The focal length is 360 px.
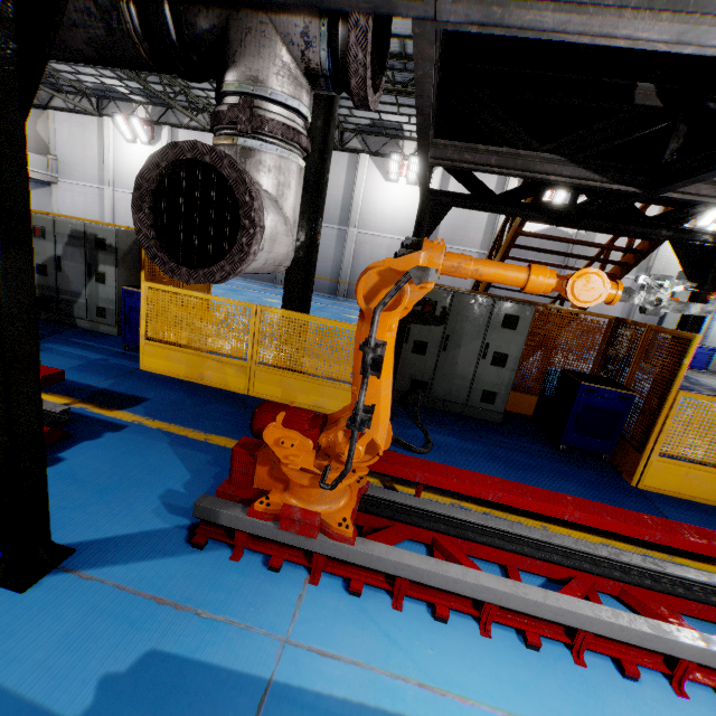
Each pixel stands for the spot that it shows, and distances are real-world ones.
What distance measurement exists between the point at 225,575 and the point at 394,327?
7.34 ft

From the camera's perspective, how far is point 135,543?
2.81 meters

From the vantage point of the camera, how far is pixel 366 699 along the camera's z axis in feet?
6.81

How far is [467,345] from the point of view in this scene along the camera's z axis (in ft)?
20.9

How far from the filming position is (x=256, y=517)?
9.01 feet

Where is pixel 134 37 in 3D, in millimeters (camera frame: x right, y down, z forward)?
(-1127, -1618, 1808)

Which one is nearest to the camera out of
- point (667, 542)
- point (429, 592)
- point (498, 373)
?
point (429, 592)

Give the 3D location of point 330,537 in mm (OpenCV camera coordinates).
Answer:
(-205, 1344, 2680)

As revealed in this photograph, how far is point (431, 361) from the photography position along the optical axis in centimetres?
655

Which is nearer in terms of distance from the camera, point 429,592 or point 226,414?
point 429,592

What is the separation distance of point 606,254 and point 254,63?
791 centimetres

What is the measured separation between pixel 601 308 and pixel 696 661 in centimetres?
2082

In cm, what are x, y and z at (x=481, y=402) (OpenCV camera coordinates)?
(226, 81, 655)

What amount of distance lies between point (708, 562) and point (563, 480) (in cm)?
153

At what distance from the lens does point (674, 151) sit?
296 centimetres

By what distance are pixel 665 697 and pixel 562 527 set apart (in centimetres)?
163

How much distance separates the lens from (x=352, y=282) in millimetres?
21438

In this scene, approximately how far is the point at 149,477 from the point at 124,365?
3424mm

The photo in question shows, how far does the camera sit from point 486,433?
6.07 m

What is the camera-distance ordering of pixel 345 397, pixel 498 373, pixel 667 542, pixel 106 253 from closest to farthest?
pixel 667 542 → pixel 345 397 → pixel 498 373 → pixel 106 253

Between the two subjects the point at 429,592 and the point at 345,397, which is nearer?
the point at 429,592

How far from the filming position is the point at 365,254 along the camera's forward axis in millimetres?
20938

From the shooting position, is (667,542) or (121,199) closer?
(667,542)
